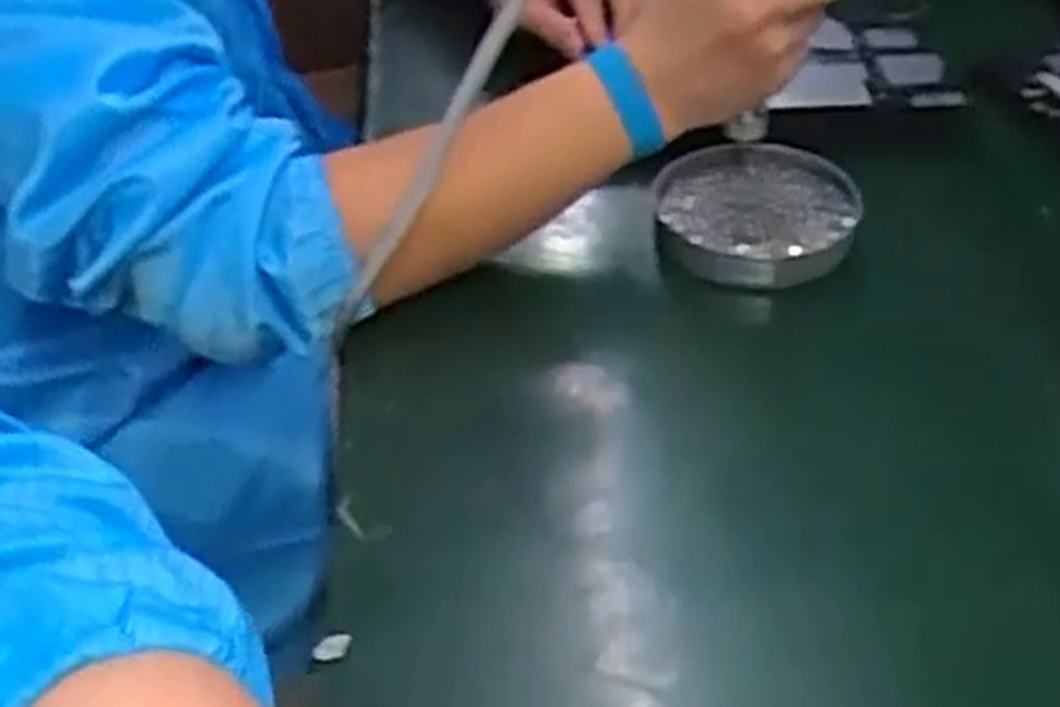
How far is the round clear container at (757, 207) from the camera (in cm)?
71.8
